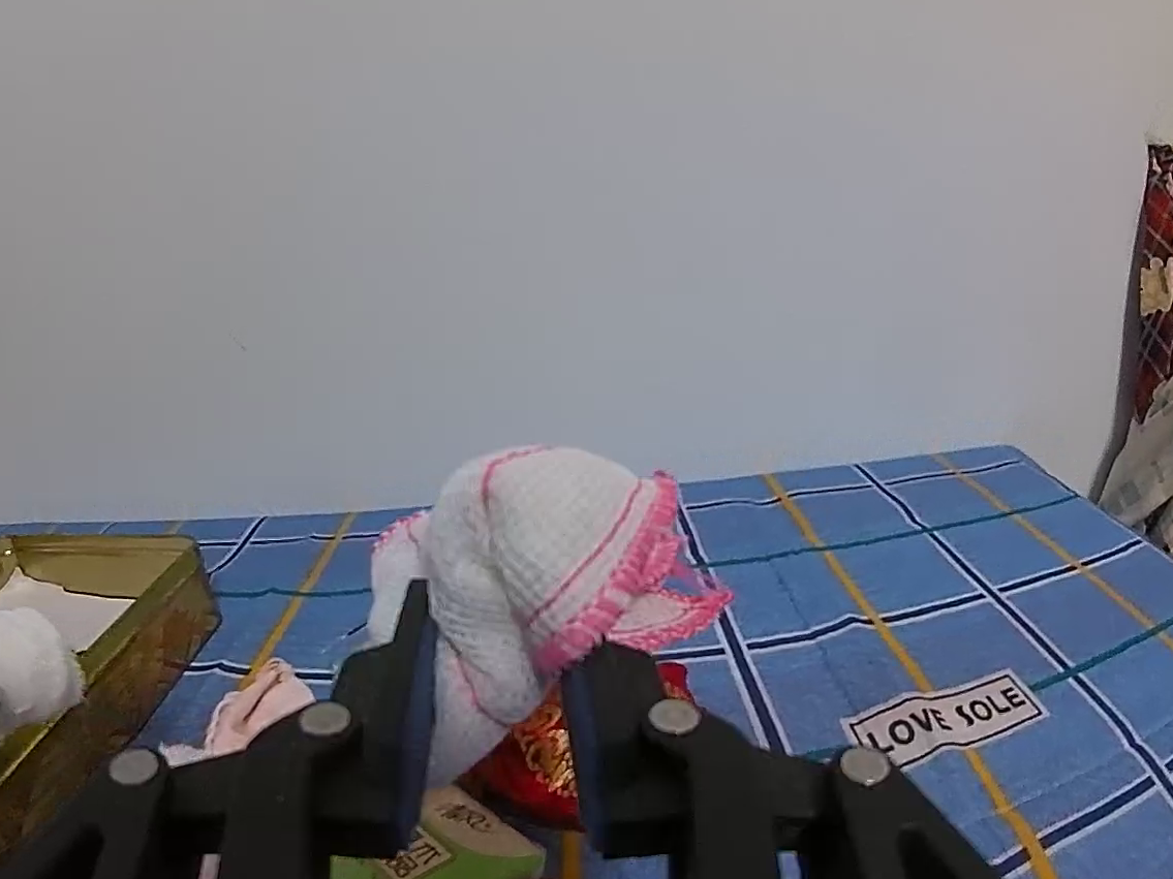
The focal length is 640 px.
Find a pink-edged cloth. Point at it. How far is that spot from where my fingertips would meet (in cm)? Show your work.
Where the fingertips would meet: pixel (500, 626), depth ≈ 12.9 cm
Pink-edged cloth: pixel (543, 551), depth ≈ 10.3 cm
Ahead = object depth - fingertip depth = 10.3 - 12.9 = -2.6 cm
Right of the fingertips ≈ 0.7 cm
Down from the fingertips ≈ -2.0 cm
Distance = √(ahead² + right² + down²) = √((-2.6)² + 0.7² + (-2.0)²) = 3.4 cm
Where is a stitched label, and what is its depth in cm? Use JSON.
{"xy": [974, 714], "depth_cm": 20.5}
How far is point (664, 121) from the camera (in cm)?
40.2
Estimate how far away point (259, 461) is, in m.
0.50
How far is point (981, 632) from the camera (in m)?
0.25
